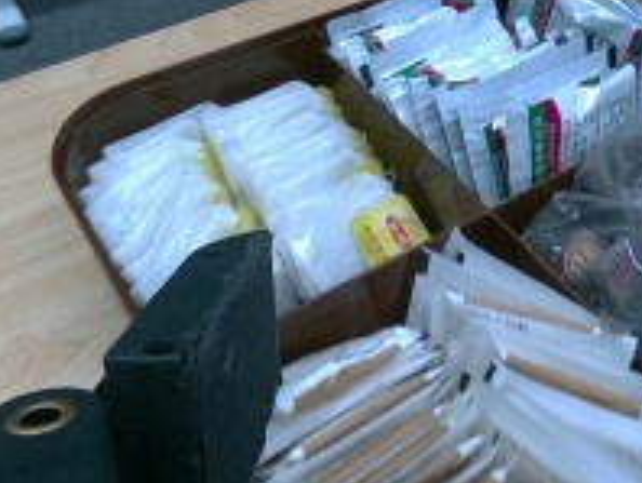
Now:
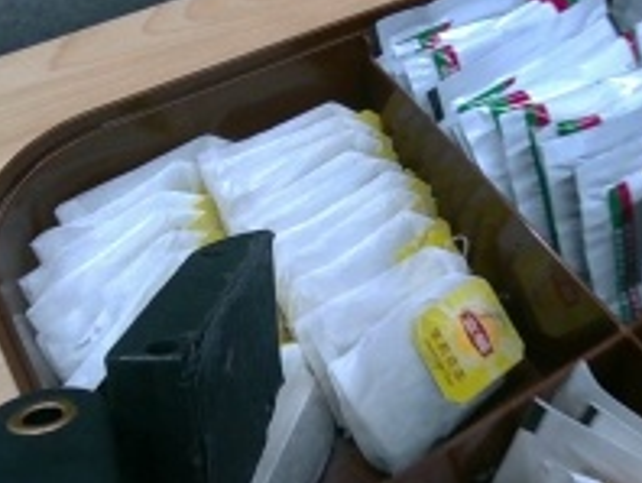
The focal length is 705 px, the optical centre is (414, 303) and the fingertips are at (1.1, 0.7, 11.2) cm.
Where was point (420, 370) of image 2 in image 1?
[356, 254]
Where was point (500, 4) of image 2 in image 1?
[420, 11]
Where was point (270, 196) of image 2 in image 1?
[251, 140]
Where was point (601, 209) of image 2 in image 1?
[479, 139]
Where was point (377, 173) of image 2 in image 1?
[327, 126]
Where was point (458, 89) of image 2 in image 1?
[383, 65]
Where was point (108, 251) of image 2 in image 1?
[139, 175]
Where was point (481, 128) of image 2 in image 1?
[399, 91]
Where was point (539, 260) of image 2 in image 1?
[445, 185]
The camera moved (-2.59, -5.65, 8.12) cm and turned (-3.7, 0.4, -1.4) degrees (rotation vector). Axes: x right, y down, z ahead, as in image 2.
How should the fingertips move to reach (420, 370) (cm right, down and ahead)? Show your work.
Same point in image 1: (356, 254)
Lens distortion: small
Without the rotation = (356, 254) rotated by (3.7, -0.4, 1.4) degrees = (352, 206)
Parallax in y = 206 − 370 = -164 px
Pixels from centre = 206 − 303 = -97 px
Depth = (focal length × move down − pixels from centre × move ahead) / parallax = (705 × (-5.65) − (-97) × 8.12) / (-164) = (-3983.25 − (-787.64)) / (-164) = -3195.61 / (-164) = 19.5 cm
Right of the camera = (x − centre x) × depth / focal length = (420 − 414) × 19.5 / 705 = 0.2 cm
Down from the camera = (y − centre y) × depth / focal length = (370 − 303) × 19.5 / 705 = 1.9 cm
Offset = (right, down, depth) − fingertips = (0.2, 1.9, 19.5) − (1.1, 0.7, 11.2) = (-0.9, 1.2, 8.3) cm
Would closing now pinch that exact spot? no
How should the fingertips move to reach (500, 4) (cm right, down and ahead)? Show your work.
Same point in image 1: (420, 11)
Lens distortion: small
Without the rotation = (420, 11) rotated by (3.7, -0.4, 1.4) degrees = (423, -44)
Parallax in x = 423 − 500 = -77 px
Pixels from centre = 423 − 414 = 9 px
Depth = (focal length × move right − pixels from centre × move ahead) / parallax = (705 × (-2.59) − 9 × 8.12) / (-77) = (-1825.95 − 73.08) / (-77) = -1899.03 / (-77) = 24.7 cm
Right of the camera = (x − centre x) × depth / focal length = (500 − 414) × 24.7 / 705 = 3.0 cm
Down from the camera = (y − centre y) × depth / focal length = (4 − 303) × 24.7 / 705 = -10.5 cm
Offset = (right, down, depth) − fingertips = (3.0, -10.5, 24.7) − (1.1, 0.7, 11.2) = (1.9, -11.2, 13.5) cm
Would closing now pinch that exact spot? no
